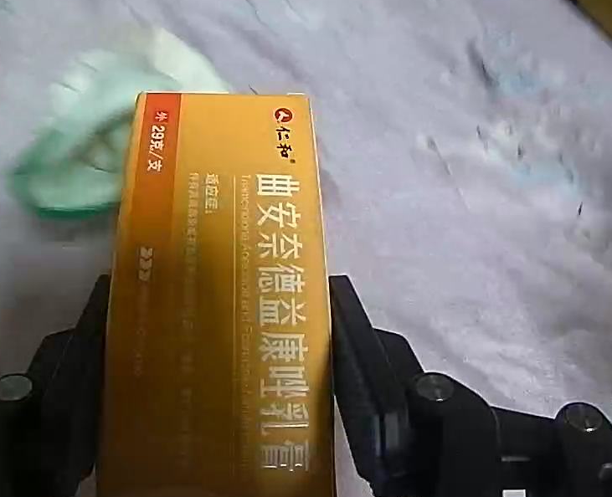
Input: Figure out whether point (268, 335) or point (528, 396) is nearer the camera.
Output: Point (268, 335).
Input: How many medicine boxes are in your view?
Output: There is one medicine box.
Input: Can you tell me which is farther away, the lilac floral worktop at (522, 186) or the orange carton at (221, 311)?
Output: The lilac floral worktop.
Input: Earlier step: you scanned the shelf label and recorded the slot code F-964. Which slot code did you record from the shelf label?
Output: F-964
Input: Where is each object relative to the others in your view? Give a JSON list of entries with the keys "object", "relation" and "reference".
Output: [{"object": "orange box", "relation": "between", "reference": "black gripper jaws"}, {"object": "green and white object", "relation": "on", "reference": "pale lilac patterned surface"}]
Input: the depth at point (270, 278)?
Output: 0.109 m.
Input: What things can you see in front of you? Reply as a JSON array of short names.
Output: ["orange medicine box", "pale green and white object", "pale lilac patterned cloth", "black gripper jaws"]
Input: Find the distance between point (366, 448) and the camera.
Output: 0.084 m.
